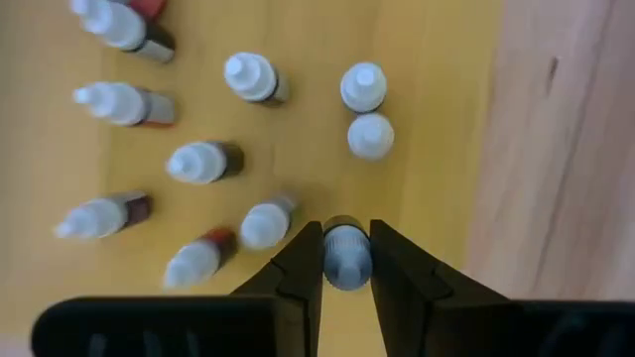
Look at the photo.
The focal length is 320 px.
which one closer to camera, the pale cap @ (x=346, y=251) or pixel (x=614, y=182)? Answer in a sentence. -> Between the pale cap @ (x=346, y=251) and pixel (x=614, y=182), the one more in the foreground is the pale cap @ (x=346, y=251).
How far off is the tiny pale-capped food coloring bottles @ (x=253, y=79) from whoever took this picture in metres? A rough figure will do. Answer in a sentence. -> Along the camera's viewing axis, the tiny pale-capped food coloring bottles @ (x=253, y=79) is 0.12 m out.
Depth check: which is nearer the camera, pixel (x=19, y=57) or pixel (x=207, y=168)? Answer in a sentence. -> Looking at pixel (x=19, y=57) and pixel (x=207, y=168), what sits nearer the lens is pixel (x=207, y=168).
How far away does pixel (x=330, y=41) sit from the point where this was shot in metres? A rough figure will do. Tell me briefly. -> From the lens, pixel (x=330, y=41) is about 0.15 m away.
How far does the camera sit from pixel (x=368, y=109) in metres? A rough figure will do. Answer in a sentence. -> From the viewpoint of this photo, pixel (x=368, y=109) is 0.12 m away.
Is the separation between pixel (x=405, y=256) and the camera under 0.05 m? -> No.
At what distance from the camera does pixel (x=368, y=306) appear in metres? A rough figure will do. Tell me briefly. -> The depth at pixel (x=368, y=306) is 0.16 m.
